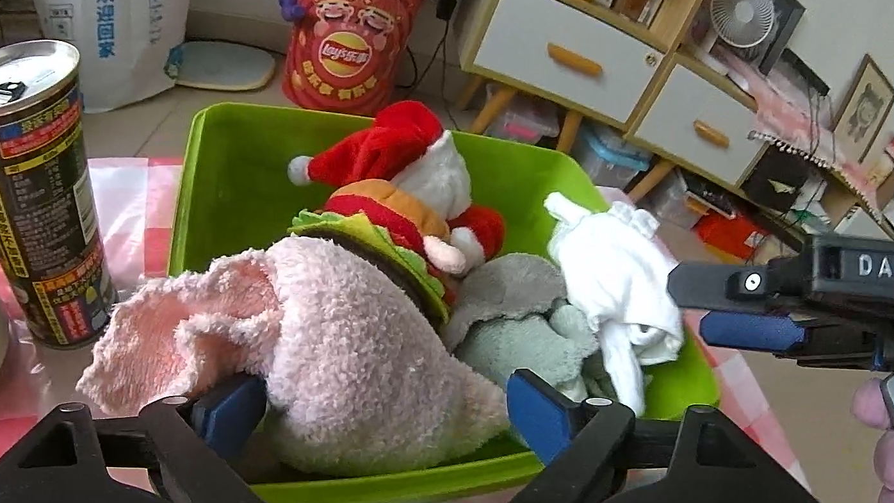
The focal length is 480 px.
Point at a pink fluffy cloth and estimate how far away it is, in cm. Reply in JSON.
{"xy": [367, 393], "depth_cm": 12.9}
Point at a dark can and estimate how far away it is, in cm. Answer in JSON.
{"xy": [15, 104], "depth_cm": 10.6}
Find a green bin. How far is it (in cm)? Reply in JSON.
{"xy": [239, 202], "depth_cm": 26.9}
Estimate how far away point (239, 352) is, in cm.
12.1
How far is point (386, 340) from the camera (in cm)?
13.6
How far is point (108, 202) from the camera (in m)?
0.251
